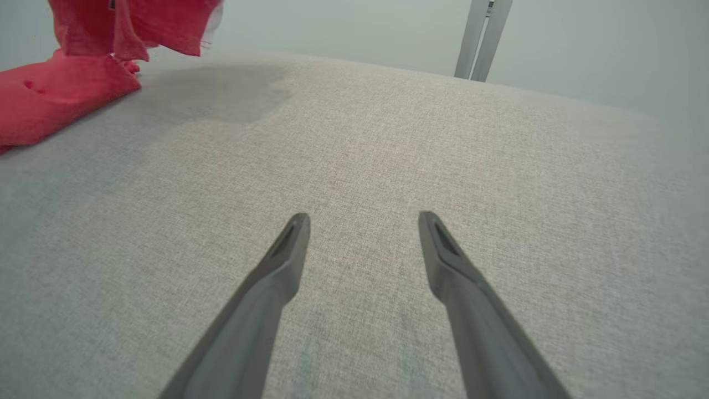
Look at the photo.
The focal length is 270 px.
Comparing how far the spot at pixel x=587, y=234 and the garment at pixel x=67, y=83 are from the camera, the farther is the garment at pixel x=67, y=83.
